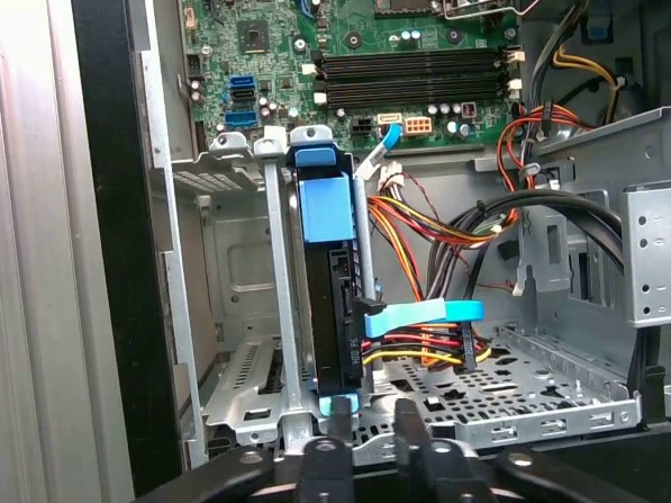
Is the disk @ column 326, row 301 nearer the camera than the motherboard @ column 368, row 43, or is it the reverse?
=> The disk.
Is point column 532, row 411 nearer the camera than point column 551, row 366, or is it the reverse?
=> Point column 532, row 411.
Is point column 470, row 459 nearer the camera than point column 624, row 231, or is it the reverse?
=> Point column 470, row 459.
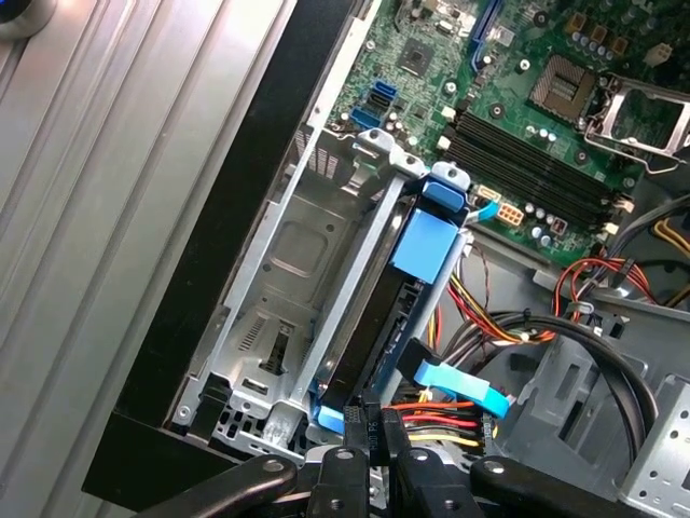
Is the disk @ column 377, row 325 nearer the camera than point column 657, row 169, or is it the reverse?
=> The disk @ column 377, row 325.
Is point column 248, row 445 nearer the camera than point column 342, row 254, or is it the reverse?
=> Point column 248, row 445.
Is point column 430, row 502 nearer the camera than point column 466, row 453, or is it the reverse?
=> Point column 430, row 502.
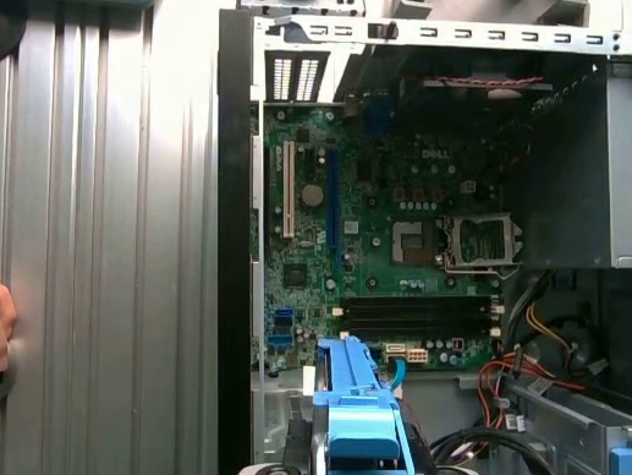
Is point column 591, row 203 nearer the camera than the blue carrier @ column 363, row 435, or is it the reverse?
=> The blue carrier @ column 363, row 435.
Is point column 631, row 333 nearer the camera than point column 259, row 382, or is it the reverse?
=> Point column 259, row 382.
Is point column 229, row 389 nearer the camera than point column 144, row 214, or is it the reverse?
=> Point column 229, row 389.
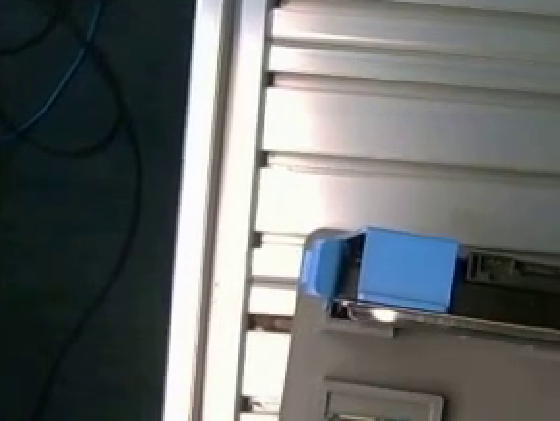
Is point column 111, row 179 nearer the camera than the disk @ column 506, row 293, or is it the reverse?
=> The disk @ column 506, row 293.
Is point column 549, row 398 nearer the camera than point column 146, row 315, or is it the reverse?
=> Point column 549, row 398.
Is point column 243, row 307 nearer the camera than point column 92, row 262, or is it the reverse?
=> Point column 243, row 307.
